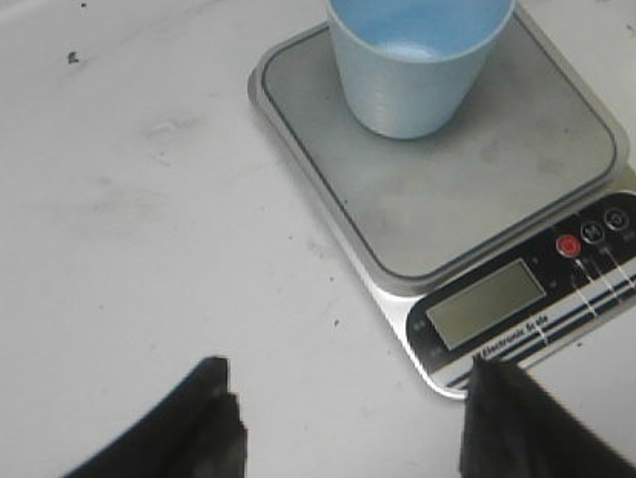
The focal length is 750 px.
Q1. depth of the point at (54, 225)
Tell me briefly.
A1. The point at (54, 225) lies at roughly 38.7 cm from the camera.

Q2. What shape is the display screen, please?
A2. Rectangular

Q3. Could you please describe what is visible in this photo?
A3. A light blue cup rests on the metal platform of an electronic scale, which has a blank display and a few round buttons, one of them red. The scale sits on a whitish surface with small dark marks and smudges. Two dark, blurry gripper fingers reach in from the bottom edge.

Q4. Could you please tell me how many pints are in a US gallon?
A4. Eight pints

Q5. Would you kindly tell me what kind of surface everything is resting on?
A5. Everything rests on a whitish, slightly marked flat surface.

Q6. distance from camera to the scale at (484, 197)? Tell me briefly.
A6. The estimated depth of the scale at (484, 197) from the camera is 34.7 cm.

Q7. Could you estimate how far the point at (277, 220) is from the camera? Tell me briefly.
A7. The range from the camera to the point at (277, 220) is 38.5 cm.

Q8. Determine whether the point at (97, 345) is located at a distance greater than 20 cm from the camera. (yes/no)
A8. yes

